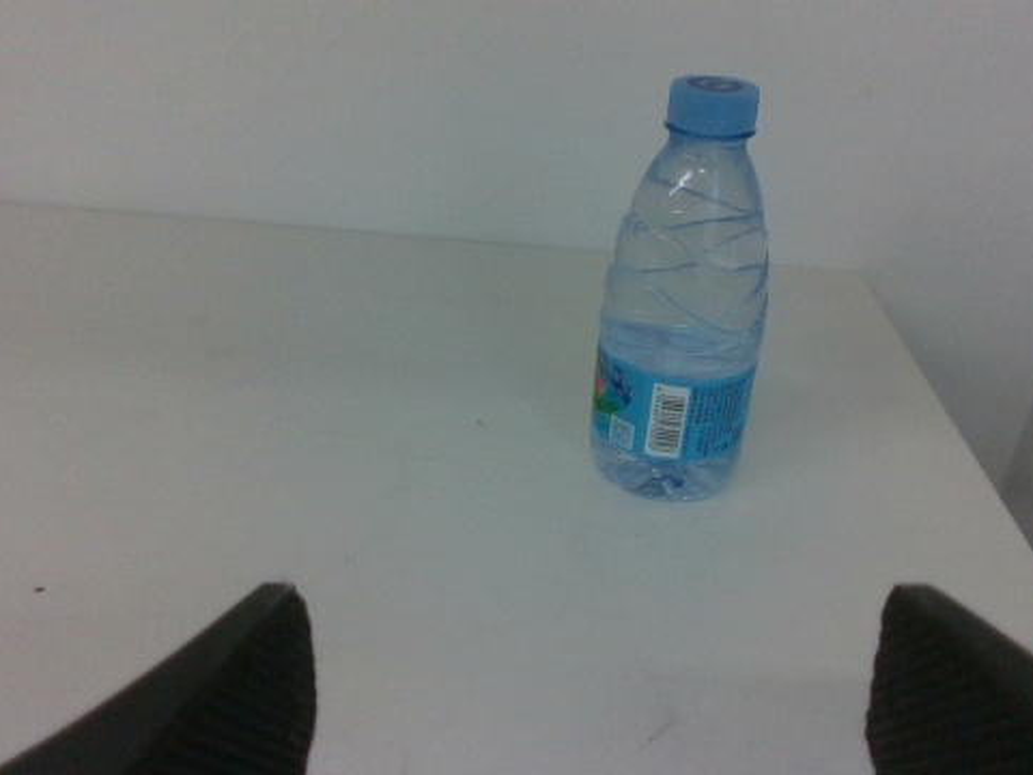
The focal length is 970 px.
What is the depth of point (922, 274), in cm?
65.2
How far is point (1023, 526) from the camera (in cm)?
70.1
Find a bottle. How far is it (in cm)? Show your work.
Location: (685, 304)
Edge pixels: (657, 499), (716, 79)
Apparent size = √((716 − 657)² + (499 − 79)²) = 424 px
Real size ≈ 16.9 cm
Depth = focal length × real size / apparent size = 970 × 16.9 / 424 = 38.7 cm
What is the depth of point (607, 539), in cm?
39.0
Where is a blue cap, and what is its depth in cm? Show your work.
Location: (713, 100)
Edge pixels: (671, 100), (756, 112)
Apparent size = √((756 − 671)² + (112 − 100)²) = 86 px
Real size ≈ 3.1 cm
Depth = focal length × real size / apparent size = 970 × 3.1 / 86 = 35.0 cm
